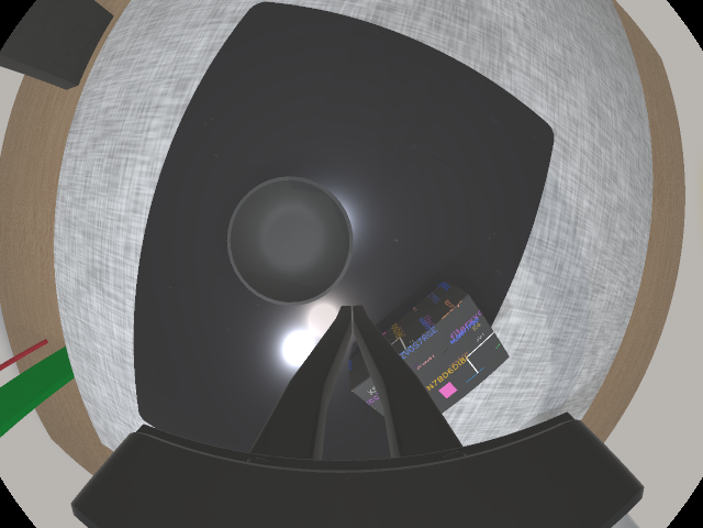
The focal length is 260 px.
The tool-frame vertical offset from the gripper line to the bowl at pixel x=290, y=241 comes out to 3.4 centimetres up.
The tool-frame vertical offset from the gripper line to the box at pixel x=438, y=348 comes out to 5.0 centimetres down.
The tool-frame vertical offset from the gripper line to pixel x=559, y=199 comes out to 8.9 centimetres up.
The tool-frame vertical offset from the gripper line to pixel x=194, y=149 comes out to 12.9 centimetres up.
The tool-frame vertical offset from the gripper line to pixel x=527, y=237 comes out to 4.1 centimetres up.
